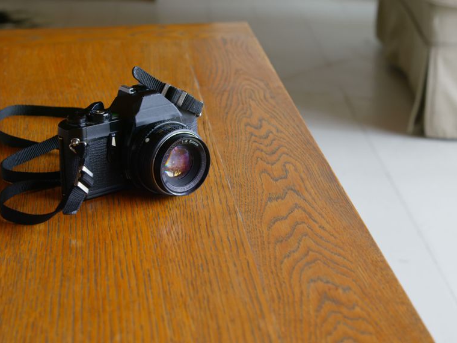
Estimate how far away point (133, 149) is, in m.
0.641
